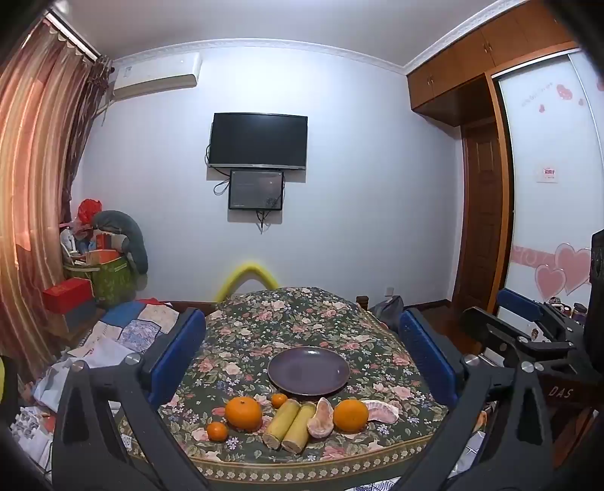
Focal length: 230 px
(1) I want to know how far the peeled pomelo segment at (321, 417) is from the camera. [metres] Return JSON.
Solution: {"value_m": 0.32}
(2) Say the depth of the surface at (264, 79). [metres] Return JSON.
Solution: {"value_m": 1.57}
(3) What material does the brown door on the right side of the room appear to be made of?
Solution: Wood
(4) Is the empty purple plate at (308, 370) set back farther from the camera than the surface at (242, 288)? Return JSON.
Solution: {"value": false}
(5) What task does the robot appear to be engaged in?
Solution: The robot appears to be preparing to handle the items laid out on the table, possibly to place them on the plate.
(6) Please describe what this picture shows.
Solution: The picture shows two robotic arms with blue pads on either side of a cloth-covered table holding a plate and several food items, in a room with a wall-mounted screen, an air conditioner, curtains and a wardrobe.
(7) how much farther is the floral tablecloth at (302, 314) compared to the small tangerine at (217, 431)
[metres] Return JSON.
Solution: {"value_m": 0.61}
